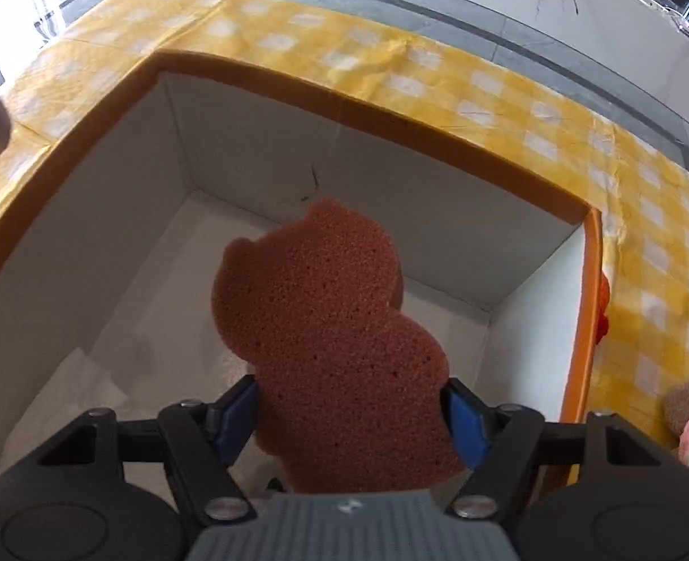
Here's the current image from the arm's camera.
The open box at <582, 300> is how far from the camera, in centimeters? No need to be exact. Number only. 13
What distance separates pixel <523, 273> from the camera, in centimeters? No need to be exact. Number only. 20
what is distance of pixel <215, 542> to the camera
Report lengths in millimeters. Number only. 49
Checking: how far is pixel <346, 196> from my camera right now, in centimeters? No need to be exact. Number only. 21
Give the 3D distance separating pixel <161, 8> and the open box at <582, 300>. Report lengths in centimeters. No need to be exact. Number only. 49
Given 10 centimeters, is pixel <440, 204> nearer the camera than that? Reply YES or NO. NO.
